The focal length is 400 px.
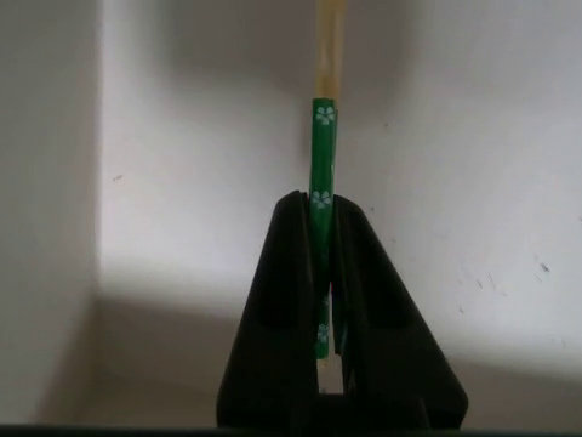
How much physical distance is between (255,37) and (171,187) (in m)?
0.075

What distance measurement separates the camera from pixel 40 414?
6.79 inches

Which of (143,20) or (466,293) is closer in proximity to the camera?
(143,20)

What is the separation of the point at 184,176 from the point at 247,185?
0.094ft

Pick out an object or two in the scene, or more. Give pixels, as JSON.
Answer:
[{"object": "chopstick", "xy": [324, 134]}]

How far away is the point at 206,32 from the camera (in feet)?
0.504

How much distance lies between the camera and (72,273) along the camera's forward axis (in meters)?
0.175

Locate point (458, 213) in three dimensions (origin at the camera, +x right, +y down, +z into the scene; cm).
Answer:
(8.1, -0.3, 19.3)

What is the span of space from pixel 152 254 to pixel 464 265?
15.9 cm

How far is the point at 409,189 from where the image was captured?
18.7 centimetres

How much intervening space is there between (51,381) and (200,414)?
8.1cm

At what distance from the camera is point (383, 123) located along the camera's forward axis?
17.3 cm

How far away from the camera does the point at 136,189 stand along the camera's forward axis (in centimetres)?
18.1

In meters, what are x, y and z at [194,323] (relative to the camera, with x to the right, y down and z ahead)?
(-0.053, 0.057, 0.216)

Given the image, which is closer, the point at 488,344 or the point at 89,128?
the point at 89,128

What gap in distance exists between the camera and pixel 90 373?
0.212m

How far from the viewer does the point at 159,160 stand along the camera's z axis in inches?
6.92
